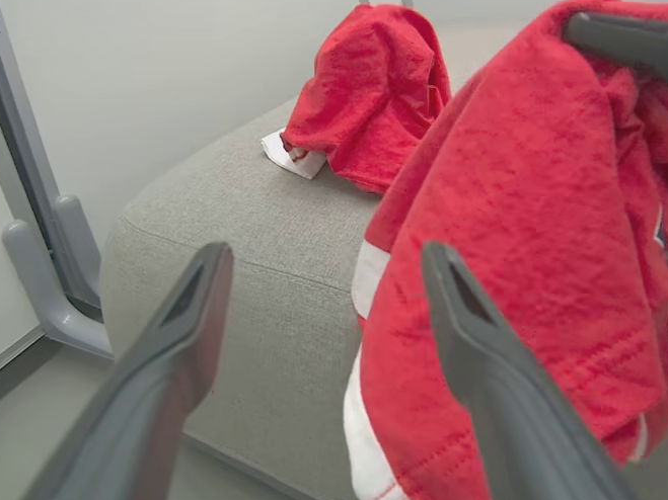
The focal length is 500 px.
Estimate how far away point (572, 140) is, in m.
0.144
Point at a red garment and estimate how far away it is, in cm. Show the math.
Location: (375, 93)
Edges: (335, 171), (415, 12)
Span in the image = sqrt((415 - 335)^2 + (171 - 12)^2) = 178 px
Physical span: about 14.9 cm
Depth = focal length * physical span / span in the image = 500 * 14.9 / 178 = 41.9 cm
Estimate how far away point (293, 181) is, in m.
0.447
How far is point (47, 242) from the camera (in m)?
0.709
